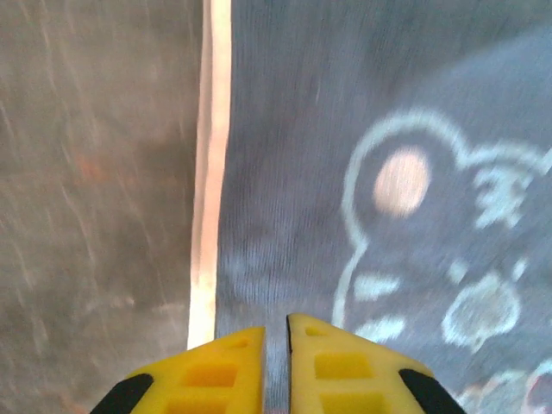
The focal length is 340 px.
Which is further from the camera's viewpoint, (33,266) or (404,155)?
(404,155)

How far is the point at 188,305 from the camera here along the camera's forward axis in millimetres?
132

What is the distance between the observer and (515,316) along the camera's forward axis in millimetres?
173

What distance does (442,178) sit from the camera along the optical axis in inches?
5.96

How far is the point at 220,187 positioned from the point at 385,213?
0.07 m

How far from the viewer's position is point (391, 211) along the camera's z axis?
0.15 metres

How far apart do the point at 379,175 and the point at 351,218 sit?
0.072 feet

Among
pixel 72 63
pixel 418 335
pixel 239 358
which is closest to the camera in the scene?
pixel 239 358

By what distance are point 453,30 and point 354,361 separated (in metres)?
0.14

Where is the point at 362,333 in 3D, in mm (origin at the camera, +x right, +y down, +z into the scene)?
(41, 57, 153)

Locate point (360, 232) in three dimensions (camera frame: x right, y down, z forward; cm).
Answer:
(3.8, 1.1, 14.5)

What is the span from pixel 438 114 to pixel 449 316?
0.314ft

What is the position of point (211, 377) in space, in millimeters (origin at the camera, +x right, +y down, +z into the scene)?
(-11, 32, 64)

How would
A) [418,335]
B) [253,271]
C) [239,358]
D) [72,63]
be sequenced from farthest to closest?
[418,335]
[253,271]
[72,63]
[239,358]

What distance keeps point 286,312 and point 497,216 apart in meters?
0.11

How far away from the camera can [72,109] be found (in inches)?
4.46

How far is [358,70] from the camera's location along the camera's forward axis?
13.5 cm

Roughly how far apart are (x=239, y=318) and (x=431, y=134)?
4.47 inches

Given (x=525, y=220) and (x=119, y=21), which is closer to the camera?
(x=119, y=21)

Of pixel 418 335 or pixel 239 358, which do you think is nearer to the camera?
pixel 239 358

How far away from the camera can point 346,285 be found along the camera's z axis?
0.484 ft

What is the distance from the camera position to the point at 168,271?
128 mm

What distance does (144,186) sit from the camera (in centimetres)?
12.2
